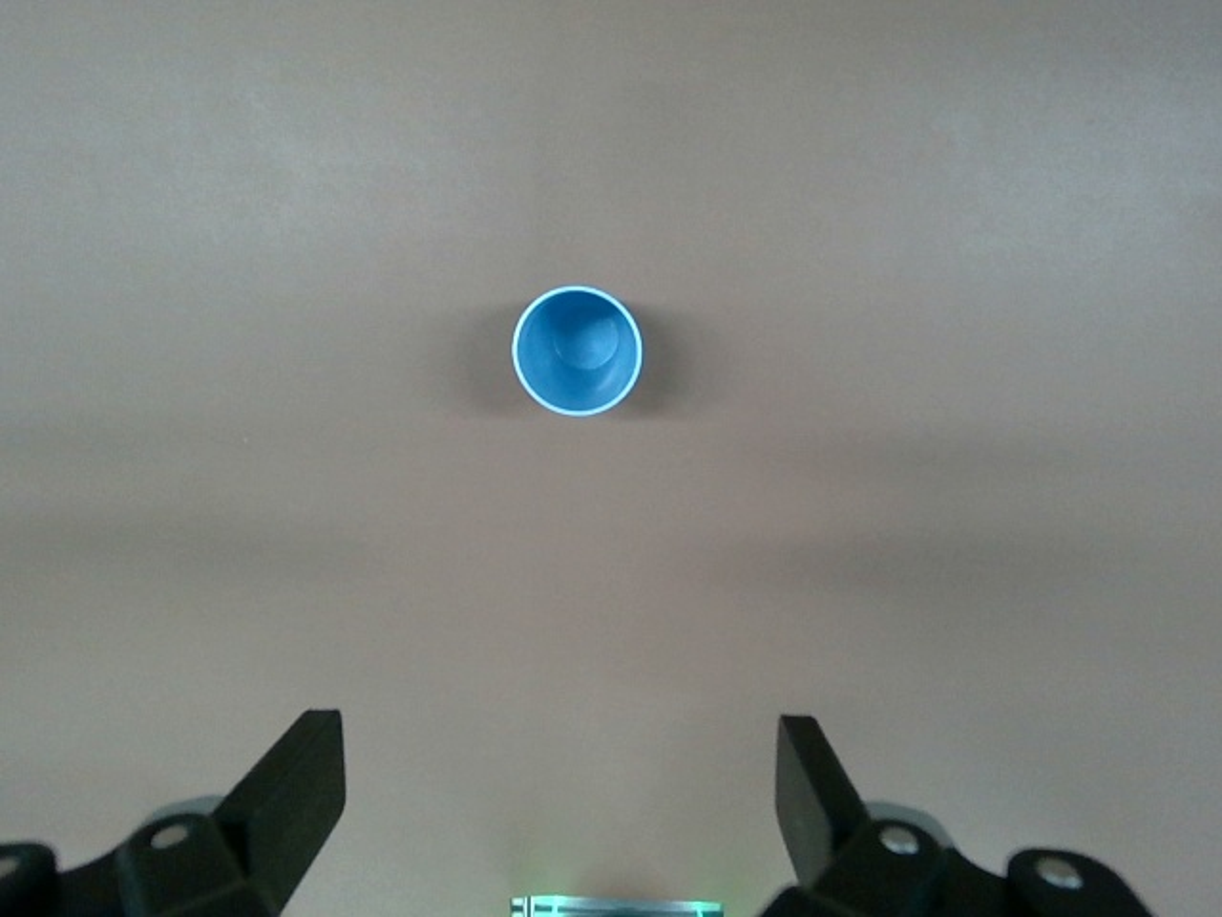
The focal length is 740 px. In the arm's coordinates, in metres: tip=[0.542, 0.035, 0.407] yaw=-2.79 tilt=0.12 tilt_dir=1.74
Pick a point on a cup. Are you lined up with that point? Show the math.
Cup: pixel (579, 352)
Spot straight below the gripper: (607, 417)
Gap right in the picture ~ -0.020 m
Gap up in the picture ~ 0.050 m
Picture right, in the arm's axes = (cos(yaw), sin(yaw)) = (cos(-2.79), sin(-2.79)) = (-0.939, -0.344)
Picture up, in the arm's axes = (-sin(yaw), cos(yaw)) = (0.344, -0.939)
Move = gap right * picture right + gap up * picture up = -0.020 * (-0.939, -0.344) + 0.050 * (0.344, -0.939) = (0.036, -0.040) m
Goal = tip + move = (0.542, 0.035) + (0.036, -0.040) = (0.578, -0.005) m
Length of the move = sqrt(0.036**2 + (-0.040)**2) = 0.054 m
Lined up (within 0.02 m)? 0.054 >= 0.02, so no
